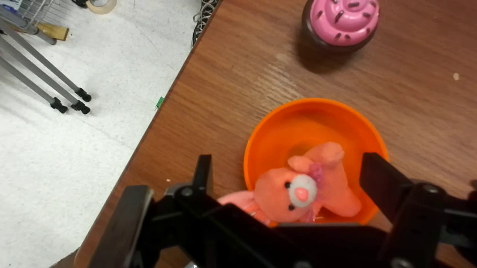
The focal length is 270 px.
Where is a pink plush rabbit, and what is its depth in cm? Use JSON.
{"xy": [299, 189], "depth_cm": 15.3}
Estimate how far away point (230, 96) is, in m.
0.214
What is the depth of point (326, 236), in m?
0.091
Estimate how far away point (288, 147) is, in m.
0.203
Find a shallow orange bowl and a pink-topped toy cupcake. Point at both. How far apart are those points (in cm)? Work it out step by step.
Shallow orange bowl: at (308, 122), depth ≈ 19.8 cm
Pink-topped toy cupcake: at (340, 21), depth ≈ 16.8 cm
Offset in the image plane ≈ 6.2 cm
Depth offset = 19.8 - 16.8 = 3.0 cm
Distance = √(offset in the image plane² + depth offset²) = √(6.2² + 3.0²) = 6.9 cm
